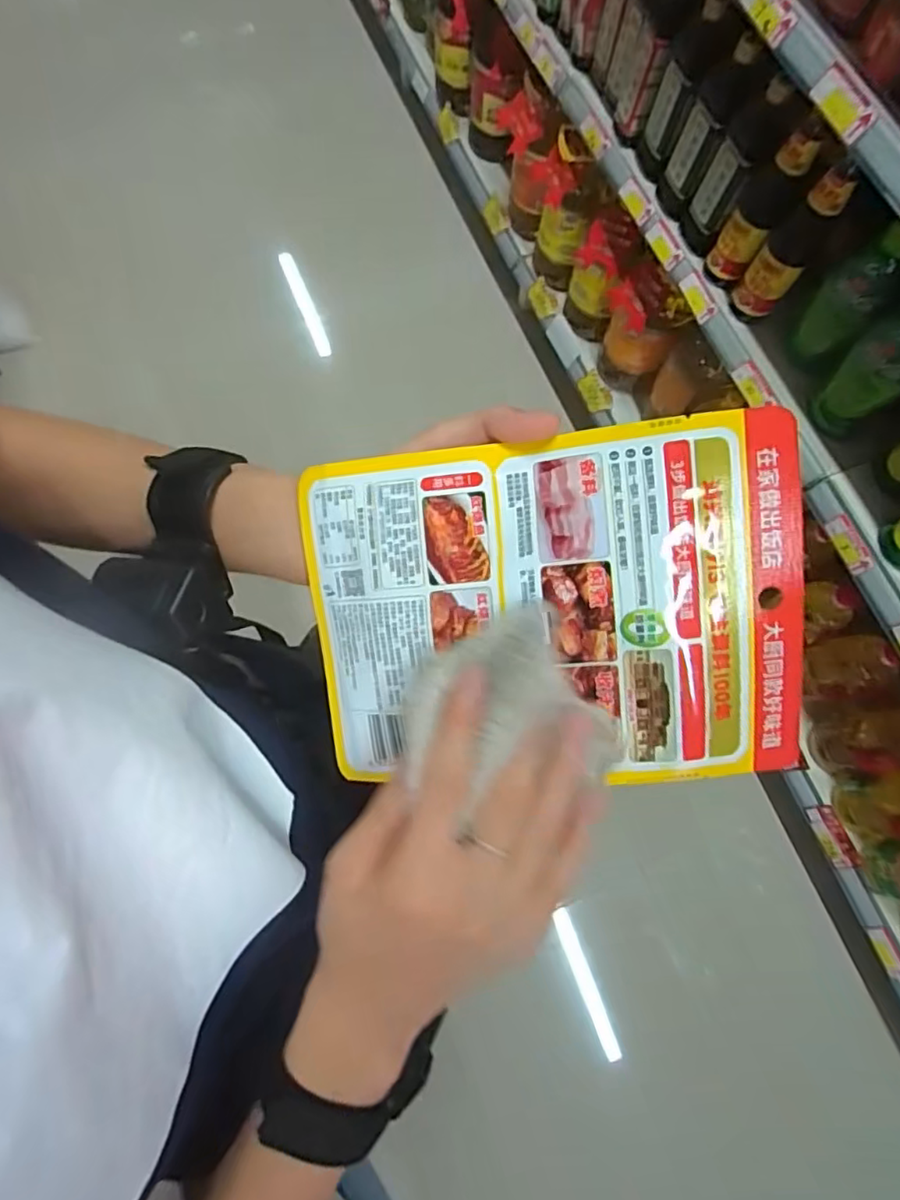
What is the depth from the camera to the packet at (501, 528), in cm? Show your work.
Edge pixels: (308, 592), (802, 592)
Actual size across the view ≈ 21.0 cm
Apparent size = 802 - 308 = 494 px
Focal length ≈ 620 px
Distance = focal length · actual size / apparent size = 620 · 21.0 / 494 = 26.4 cm
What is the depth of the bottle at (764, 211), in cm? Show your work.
Edge pixels: (821, 121), (709, 278)
Actual size across the view ≈ 30.0 cm
Apparent size = √((821 - 709)² + (278 - 121)²) = 193 px
Distance = focal length · actual size / apparent size = 620 · 30.0 / 193 = 96.4 cm
